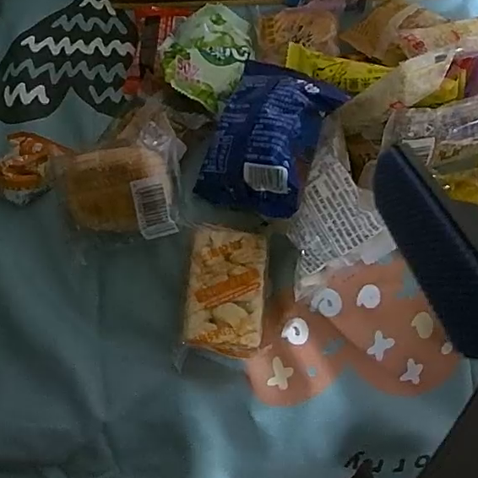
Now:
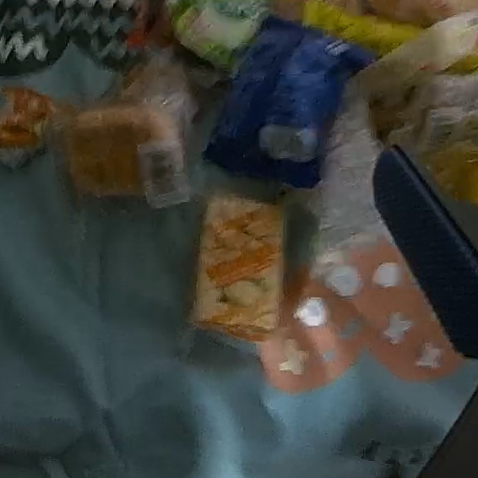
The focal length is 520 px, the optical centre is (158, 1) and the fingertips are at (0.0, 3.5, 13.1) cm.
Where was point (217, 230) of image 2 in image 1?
[205, 257]
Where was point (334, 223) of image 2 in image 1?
[313, 248]
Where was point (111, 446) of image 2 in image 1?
[109, 455]
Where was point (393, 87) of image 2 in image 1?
[367, 122]
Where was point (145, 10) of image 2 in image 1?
[138, 58]
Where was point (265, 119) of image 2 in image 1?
[248, 156]
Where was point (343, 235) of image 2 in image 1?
[323, 259]
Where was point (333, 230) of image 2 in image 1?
[313, 255]
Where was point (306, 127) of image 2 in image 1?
[285, 162]
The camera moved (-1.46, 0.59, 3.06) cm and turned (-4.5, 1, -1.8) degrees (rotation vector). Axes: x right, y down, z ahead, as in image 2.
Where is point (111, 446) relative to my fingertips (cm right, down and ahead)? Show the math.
Same point in image 1: (109, 455)
Lens distortion: too large to triangulate
Estimated depth ≈ 20.1 cm
Right of the camera ≈ -2.5 cm
Down from the camera ≈ 23.9 cm
From the fingertips = (right, down, depth) - fingertips = (-2.5, 23.9, 20.1) - (0.0, 3.5, 13.1) = (-2.5, 20.4, 7.0) cm
Would closing now pinch that exact spot? no
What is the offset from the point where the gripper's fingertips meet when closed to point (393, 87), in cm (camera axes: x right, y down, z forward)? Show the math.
Same point in image 1: (367, 122)
Lens distortion: too large to triangulate
Estimated depth ≈ 28.8 cm
Right of the camera ≈ 14.2 cm
Down from the camera ≈ 5.2 cm
From the fingertips = (right, down, depth) - fingertips = (14.2, 5.2, 28.8) - (0.0, 3.5, 13.1) = (14.2, 1.7, 15.7) cm
Would closing now pinch that exact spot? no
